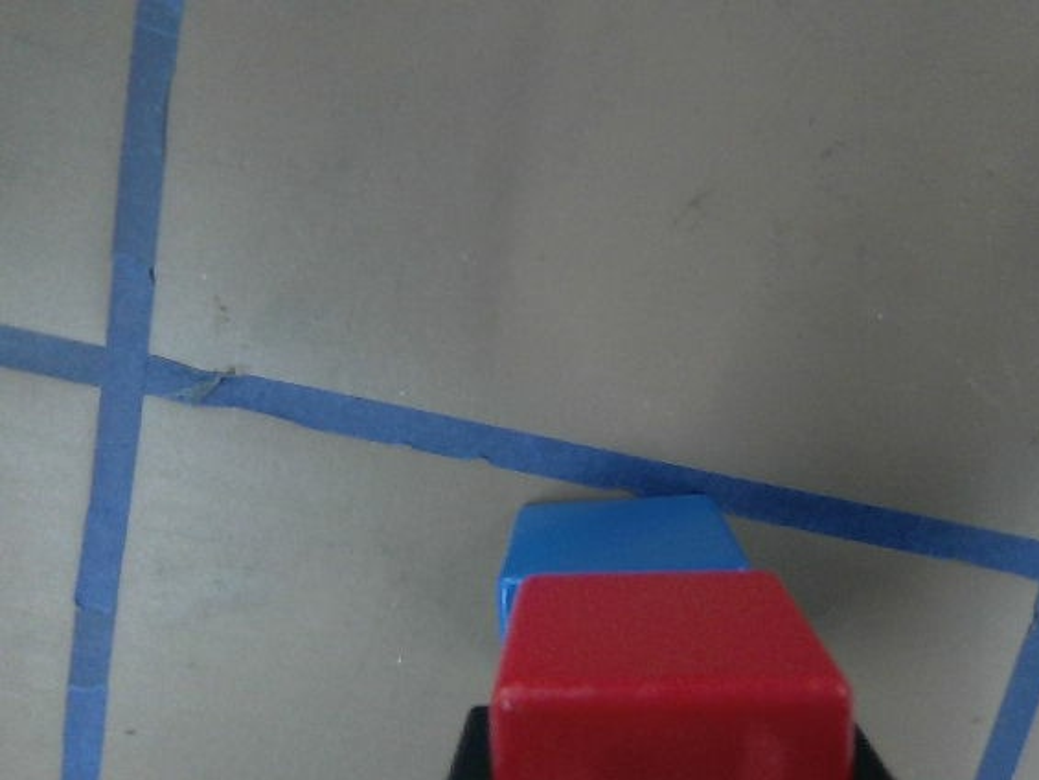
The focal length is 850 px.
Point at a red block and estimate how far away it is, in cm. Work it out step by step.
Position in the image: (672, 731)
Endpoints: (491, 727), (852, 727)
Apparent size = 852 - 491 = 361 px
Actual size: about 5.1 cm
Depth = focal length * actual size / apparent size = 850 * 5.1 / 361 = 12.0 cm
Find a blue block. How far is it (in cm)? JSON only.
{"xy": [648, 534], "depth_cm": 18.4}
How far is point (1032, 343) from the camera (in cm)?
20.4
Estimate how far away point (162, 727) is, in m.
0.22
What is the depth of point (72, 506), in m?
0.21
